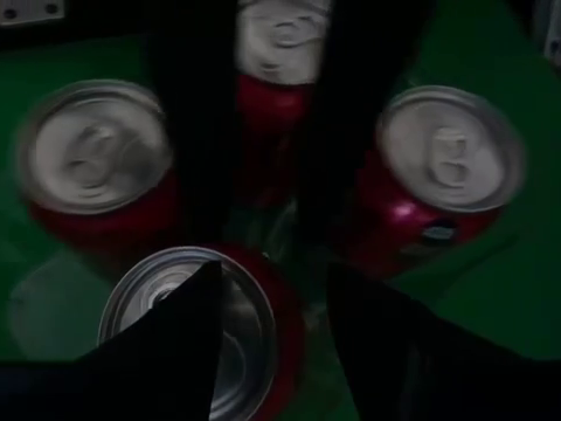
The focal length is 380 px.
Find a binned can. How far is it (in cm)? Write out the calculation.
Position in the image: (96, 177)
Endpoints: (23, 195), (172, 157)
Size in pixels = √((172 - 23)² + (195 - 157)²) = 154 px
Real size ≈ 4.6 cm
Distance from the camera = focal length · real size / size in pixels = 380 · 4.6 / 154 = 11.4 cm
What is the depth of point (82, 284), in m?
0.223
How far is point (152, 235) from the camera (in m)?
0.128
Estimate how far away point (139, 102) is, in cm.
12.5
